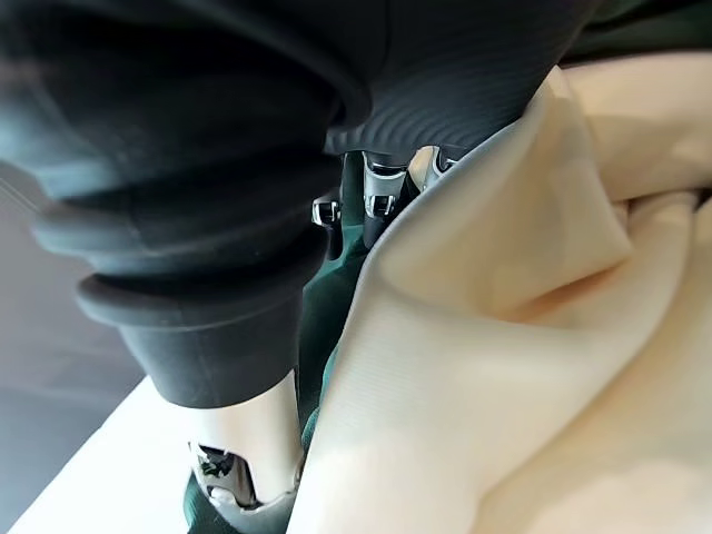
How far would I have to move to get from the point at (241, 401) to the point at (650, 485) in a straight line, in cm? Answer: 10.0 centimeters
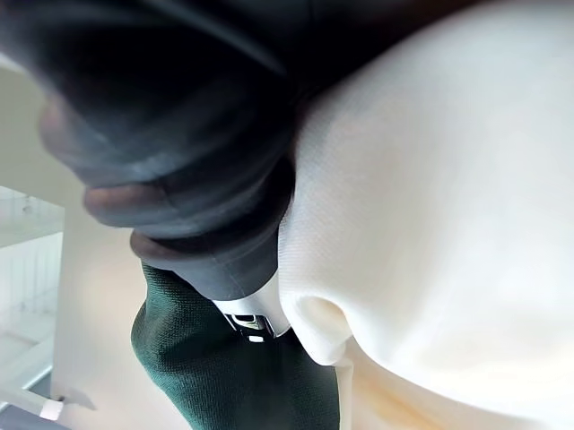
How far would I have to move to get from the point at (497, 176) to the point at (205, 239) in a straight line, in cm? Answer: 7.0 centimeters
